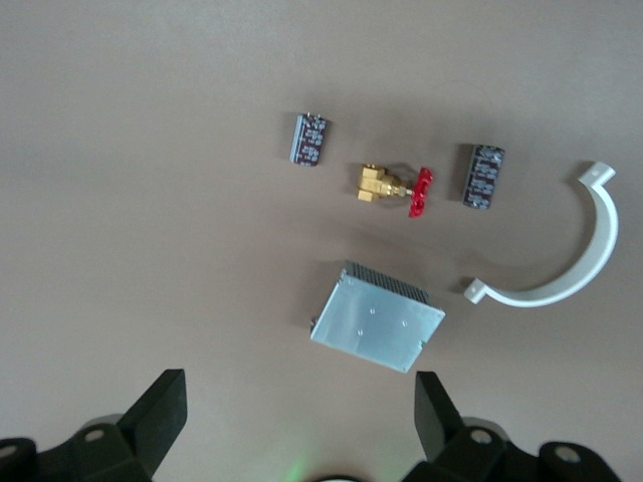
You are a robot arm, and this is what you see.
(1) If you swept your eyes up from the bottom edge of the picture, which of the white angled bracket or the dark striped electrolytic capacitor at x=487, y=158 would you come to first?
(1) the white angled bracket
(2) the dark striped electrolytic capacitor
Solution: (1)
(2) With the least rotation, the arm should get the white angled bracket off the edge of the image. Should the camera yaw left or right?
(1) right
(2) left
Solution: (2)
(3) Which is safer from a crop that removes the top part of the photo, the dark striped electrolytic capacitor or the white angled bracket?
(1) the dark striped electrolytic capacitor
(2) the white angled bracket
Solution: (2)
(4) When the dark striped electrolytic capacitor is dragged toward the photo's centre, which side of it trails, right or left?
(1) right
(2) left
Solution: (1)
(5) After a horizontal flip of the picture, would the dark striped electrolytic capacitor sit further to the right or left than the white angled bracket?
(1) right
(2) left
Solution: (1)
